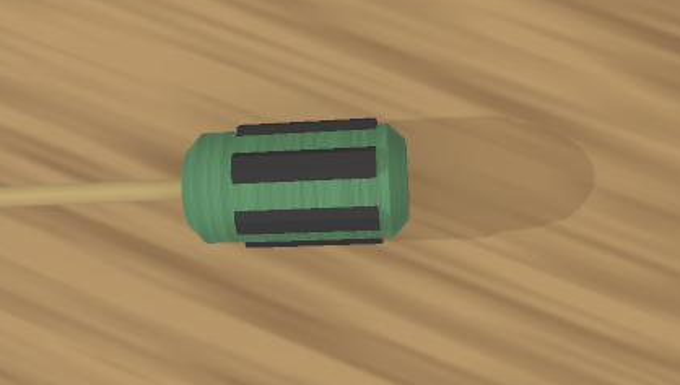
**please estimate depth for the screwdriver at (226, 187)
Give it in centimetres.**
about 16.6 centimetres

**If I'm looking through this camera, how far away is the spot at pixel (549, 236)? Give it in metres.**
about 0.183 metres

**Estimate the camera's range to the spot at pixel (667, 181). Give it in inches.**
about 7.1 inches

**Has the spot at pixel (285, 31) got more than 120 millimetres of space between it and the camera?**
yep

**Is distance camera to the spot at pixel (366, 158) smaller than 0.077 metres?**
nope

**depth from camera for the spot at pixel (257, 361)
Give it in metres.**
about 0.190 metres

